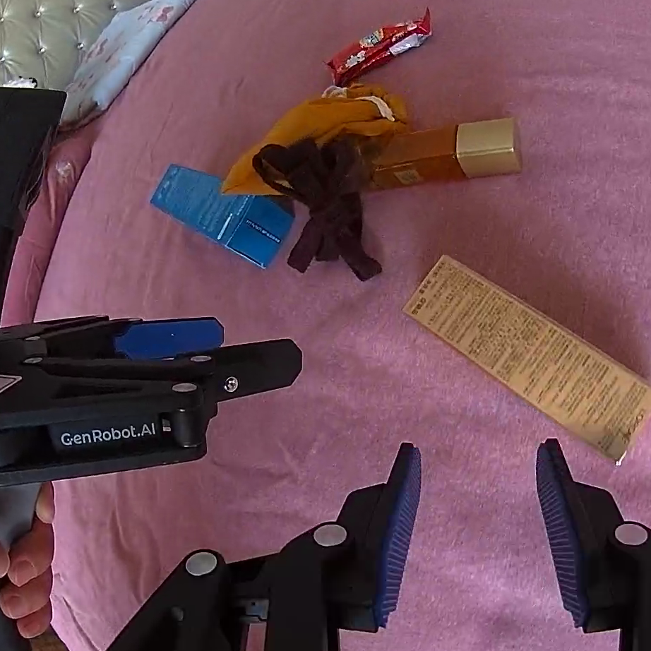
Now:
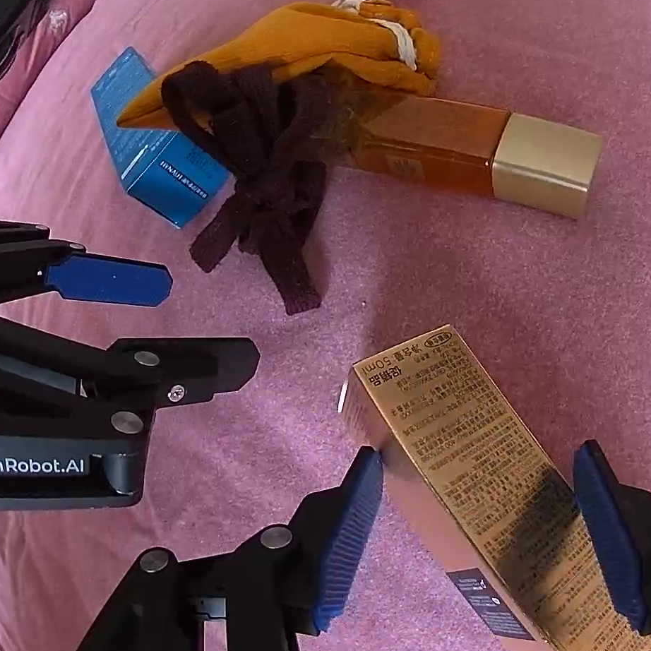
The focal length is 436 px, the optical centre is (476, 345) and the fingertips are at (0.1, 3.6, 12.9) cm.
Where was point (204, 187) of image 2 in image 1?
[276, 233]
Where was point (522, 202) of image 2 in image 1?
[484, 174]
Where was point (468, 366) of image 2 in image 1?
[461, 275]
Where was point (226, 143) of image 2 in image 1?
[300, 189]
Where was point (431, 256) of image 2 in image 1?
[441, 219]
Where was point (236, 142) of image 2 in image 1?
[306, 186]
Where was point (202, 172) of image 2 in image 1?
[274, 223]
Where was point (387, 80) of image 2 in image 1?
[380, 131]
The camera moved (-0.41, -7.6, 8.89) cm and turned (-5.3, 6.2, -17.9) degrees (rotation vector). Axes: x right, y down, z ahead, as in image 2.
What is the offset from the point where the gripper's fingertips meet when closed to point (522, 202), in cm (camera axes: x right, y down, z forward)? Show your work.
Match in image 1: (484, 174)
Lens distortion: too large to triangulate
Depth ≈ 16.6 cm
Right of the camera ≈ 1.8 cm
Down from the camera ≈ -5.7 cm
From the fingertips = (right, down, depth) - fingertips = (1.8, -5.7, 16.6) - (0.1, 3.6, 12.9) = (1.7, -9.3, 3.7) cm
Between the fingers? no
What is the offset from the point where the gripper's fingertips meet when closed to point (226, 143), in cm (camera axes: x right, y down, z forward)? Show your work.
Match in image 1: (300, 189)
Lens distortion: too large to triangulate
Depth ≈ 12.4 cm
Right of the camera ≈ -8.9 cm
Down from the camera ≈ -7.2 cm
From the fingertips = (right, down, depth) - fingertips = (-8.9, -7.2, 12.4) - (0.1, 3.6, 12.9) = (-9.0, -10.8, -0.5) cm
Between the fingers? no
